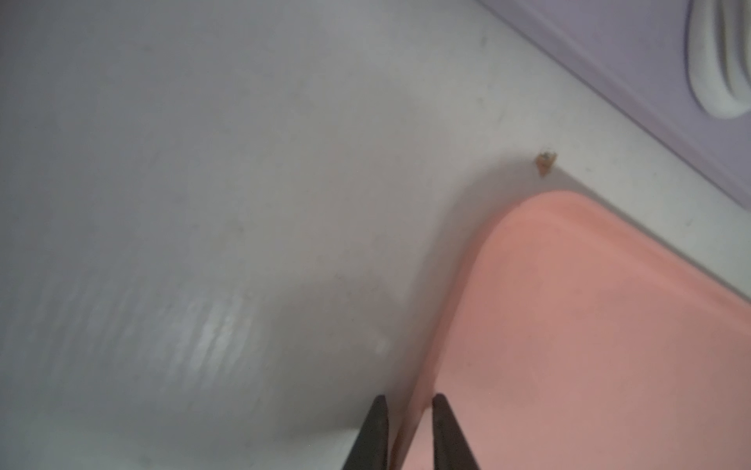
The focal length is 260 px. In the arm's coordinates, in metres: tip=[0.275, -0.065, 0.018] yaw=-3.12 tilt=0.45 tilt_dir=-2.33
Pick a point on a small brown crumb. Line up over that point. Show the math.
Small brown crumb: pixel (545, 162)
Going straight down, the gripper lands at: (384, 386)
Offset right in the image ≈ 0.066 m
Offset up in the image ≈ 0.078 m
Image right, in the arm's axes = (cos(yaw), sin(yaw)) = (cos(-3.12), sin(-3.12)) = (-1.000, -0.022)
Image up, in the arm's axes = (-sin(yaw), cos(yaw)) = (0.022, -1.000)
Move = offset right * image right + offset up * image up = 0.066 * (-1.000, -0.022) + 0.078 * (0.022, -1.000) = (-0.064, -0.079) m
New position = tip + move = (0.275, -0.065) + (-0.064, -0.079) = (0.211, -0.144) m
Length of the move = sqrt((-0.064)^2 + (-0.079)^2) = 0.102 m
Already lined up (within 0.02 m)? 0.102 >= 0.02, so no
